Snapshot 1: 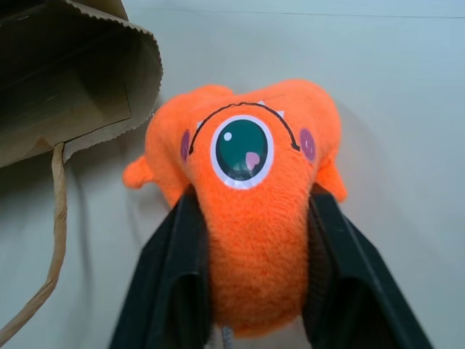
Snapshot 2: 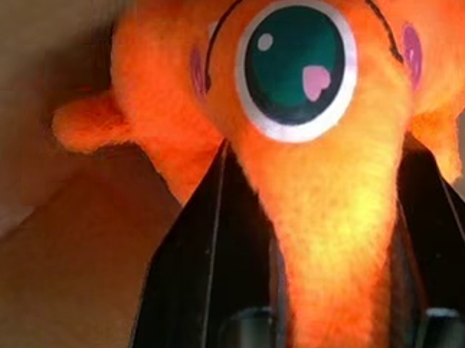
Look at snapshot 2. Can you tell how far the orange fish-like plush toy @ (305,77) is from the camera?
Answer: about 6.7cm
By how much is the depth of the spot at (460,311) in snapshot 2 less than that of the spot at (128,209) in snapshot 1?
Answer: 9.0cm
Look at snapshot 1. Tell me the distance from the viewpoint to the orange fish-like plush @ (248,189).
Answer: about 7.1cm
